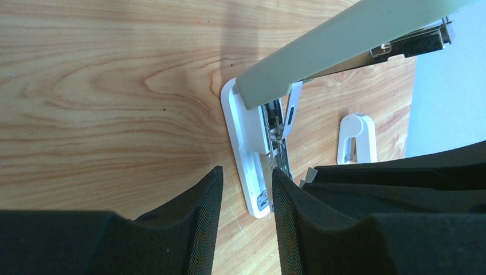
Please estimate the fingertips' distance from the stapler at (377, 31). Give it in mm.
Approx. 98 mm
